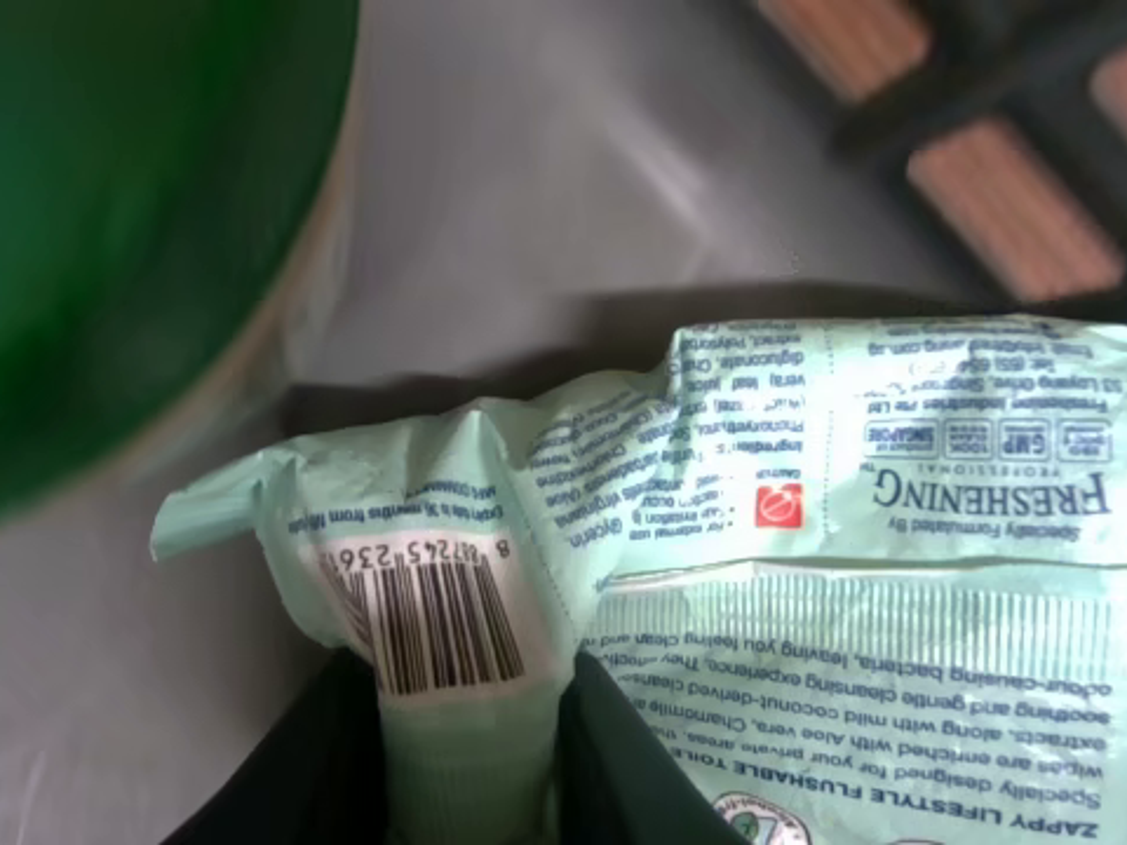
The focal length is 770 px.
Which side should I shove the pale green packet at (846, 494) from, left or right, so it slides out of the frame across the closer side edge?
left
Would swinging the camera right bring the pale green packet at (846, 494) closer to the middle of the image?
yes
